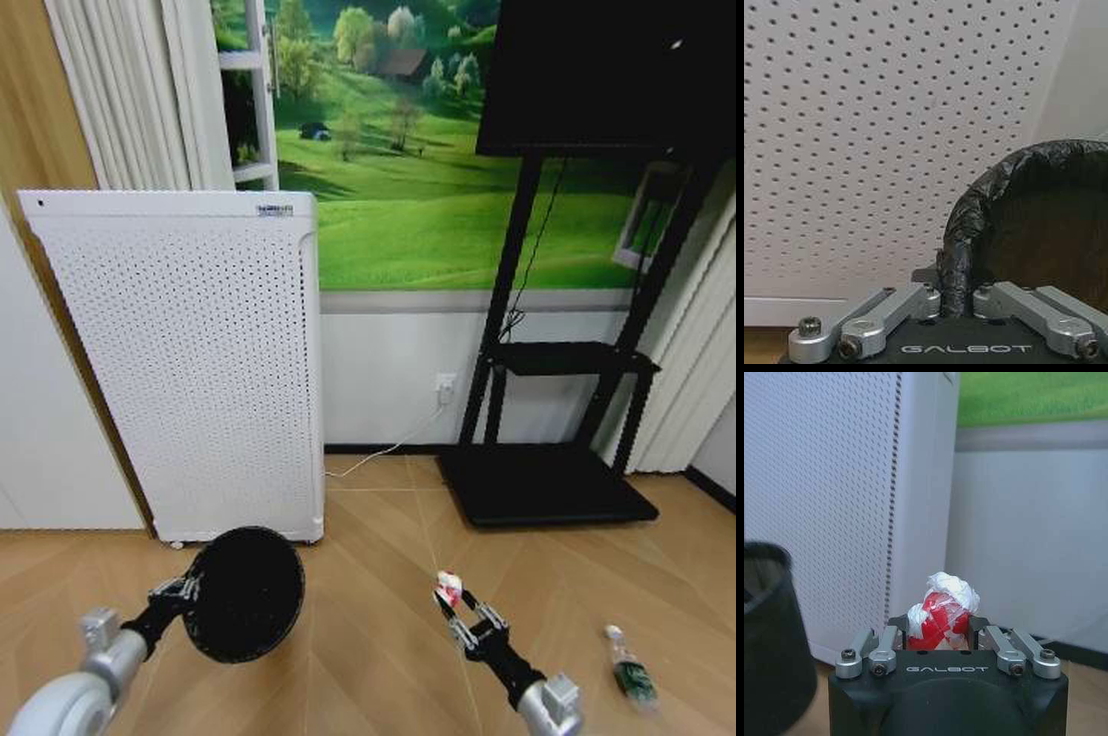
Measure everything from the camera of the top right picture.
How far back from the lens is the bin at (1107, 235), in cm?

about 29.4 centimetres

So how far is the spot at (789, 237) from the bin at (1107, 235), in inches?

about 14.2 inches

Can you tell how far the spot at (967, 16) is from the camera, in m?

about 0.460 metres

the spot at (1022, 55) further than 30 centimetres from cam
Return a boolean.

true

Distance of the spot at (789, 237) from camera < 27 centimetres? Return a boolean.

false

